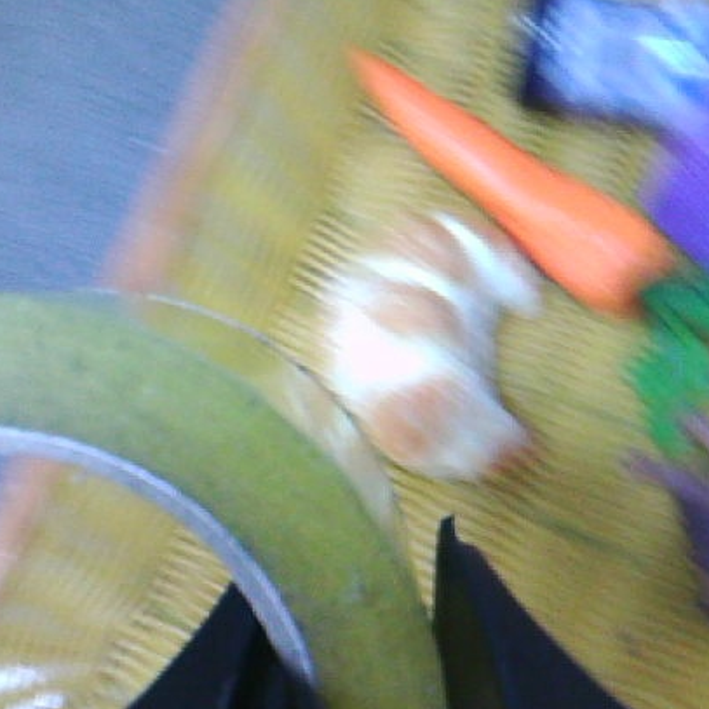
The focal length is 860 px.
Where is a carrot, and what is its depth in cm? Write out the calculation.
Pixel: (598, 246)
Opposite edges: (351, 54), (645, 285)
Span in pixels = sqrt((645 - 351)^2 + (285 - 54)^2) = 374 px
Actual span: about 15.1 cm
Depth = focal length * actual span / span in pixels = 860 * 15.1 / 374 = 34.7 cm
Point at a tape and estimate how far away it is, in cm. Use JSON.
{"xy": [145, 392], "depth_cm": 9.6}
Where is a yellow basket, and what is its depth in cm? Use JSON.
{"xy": [288, 171], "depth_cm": 33.7}
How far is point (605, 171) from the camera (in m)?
0.364
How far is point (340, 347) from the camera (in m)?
0.329
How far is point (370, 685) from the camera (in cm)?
9.7
